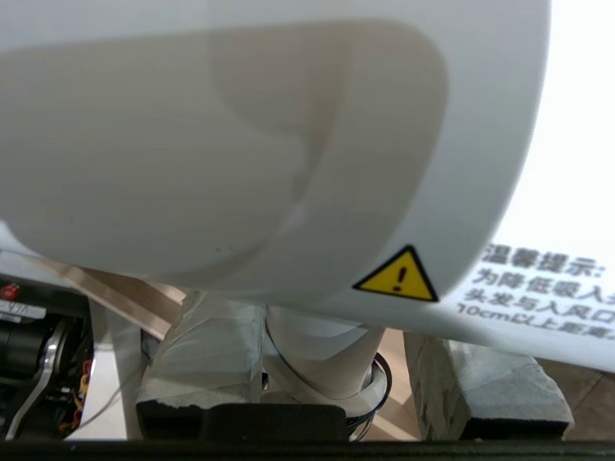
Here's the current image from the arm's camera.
From this vantage point, how far off is pixel (21, 326) in centimeters?
=> 64.3
Pixel (1, 292) is how far from the camera in centimeters?
=> 61.6
distance from camera to pixel (91, 397) in centimeters?
=> 69.1
I need the actual distance from pixel (91, 397) to pixel (21, 326), not the on-screen one. I need it in centimeters.
=> 16.7
I'd like the distance from the camera to pixel (66, 358). I need it in centimeters.
=> 68.7
Give the depth of pixel (68, 340) relative to the camera. I need it in centimeters.
=> 67.6
How far would I have to move to get from pixel (66, 358) to pixel (68, 340) in a straight line in centimeters?
=> 3.6
